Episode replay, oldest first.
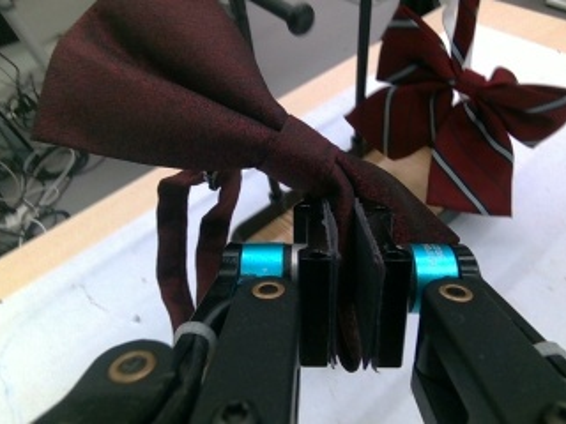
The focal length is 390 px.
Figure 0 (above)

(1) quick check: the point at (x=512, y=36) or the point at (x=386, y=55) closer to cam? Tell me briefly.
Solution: The point at (x=386, y=55), I think.
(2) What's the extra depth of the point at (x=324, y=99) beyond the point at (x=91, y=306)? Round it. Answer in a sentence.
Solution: My estimate is 14 cm.
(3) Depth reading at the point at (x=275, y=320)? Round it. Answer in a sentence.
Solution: The camera is 6 cm from the point at (x=275, y=320).
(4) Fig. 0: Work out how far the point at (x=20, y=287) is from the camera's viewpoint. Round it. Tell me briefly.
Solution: 35 cm.
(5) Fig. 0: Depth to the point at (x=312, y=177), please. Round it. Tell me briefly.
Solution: Close to 9 cm.
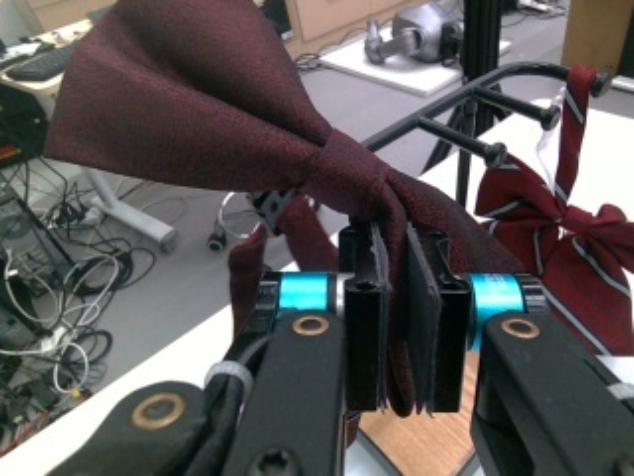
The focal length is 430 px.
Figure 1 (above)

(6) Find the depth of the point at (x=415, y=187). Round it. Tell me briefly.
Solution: Looks like 9 cm.
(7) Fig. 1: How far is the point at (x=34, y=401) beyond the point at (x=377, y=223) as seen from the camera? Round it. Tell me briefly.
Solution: Close to 107 cm.
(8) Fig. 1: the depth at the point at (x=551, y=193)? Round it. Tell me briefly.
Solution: 26 cm or so.
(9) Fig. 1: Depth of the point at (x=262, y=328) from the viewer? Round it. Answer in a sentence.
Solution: I'd say 8 cm.
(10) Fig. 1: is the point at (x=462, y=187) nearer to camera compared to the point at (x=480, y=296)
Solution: nope
